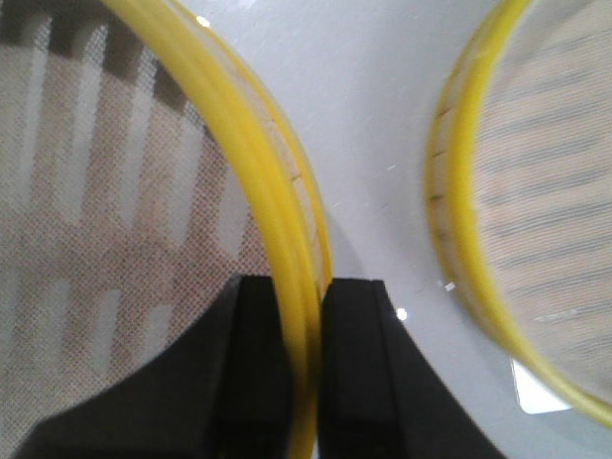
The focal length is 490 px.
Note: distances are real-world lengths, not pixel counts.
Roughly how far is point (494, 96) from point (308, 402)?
0.511ft

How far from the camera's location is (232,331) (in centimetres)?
9.1

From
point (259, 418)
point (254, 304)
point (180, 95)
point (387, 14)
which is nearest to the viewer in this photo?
point (259, 418)

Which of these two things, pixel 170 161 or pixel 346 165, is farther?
pixel 346 165

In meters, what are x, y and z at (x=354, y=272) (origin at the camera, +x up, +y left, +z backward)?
(-0.021, -0.024, -0.246)

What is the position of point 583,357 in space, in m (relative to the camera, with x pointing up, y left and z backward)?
(-0.053, -0.116, -0.207)

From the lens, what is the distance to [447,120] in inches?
7.75

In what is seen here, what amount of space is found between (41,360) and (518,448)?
217 millimetres

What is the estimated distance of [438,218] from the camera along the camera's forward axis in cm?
21.4

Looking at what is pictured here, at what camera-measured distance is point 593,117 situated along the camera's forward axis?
200mm

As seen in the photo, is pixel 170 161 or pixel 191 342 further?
pixel 170 161

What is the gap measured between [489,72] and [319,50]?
0.095m

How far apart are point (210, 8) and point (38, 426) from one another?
0.731 ft

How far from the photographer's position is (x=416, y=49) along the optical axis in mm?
233

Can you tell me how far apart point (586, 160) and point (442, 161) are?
0.061 m

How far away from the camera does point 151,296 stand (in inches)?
5.97

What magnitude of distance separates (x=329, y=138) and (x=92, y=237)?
12.7 centimetres

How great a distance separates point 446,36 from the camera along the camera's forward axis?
0.760ft

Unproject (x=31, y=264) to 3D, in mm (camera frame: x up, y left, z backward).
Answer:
(-11, 88, -158)

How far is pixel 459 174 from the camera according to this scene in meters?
0.172

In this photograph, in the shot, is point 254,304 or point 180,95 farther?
point 180,95

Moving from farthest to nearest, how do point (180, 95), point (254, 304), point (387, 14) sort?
1. point (387, 14)
2. point (180, 95)
3. point (254, 304)

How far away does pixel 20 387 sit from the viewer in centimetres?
16.2
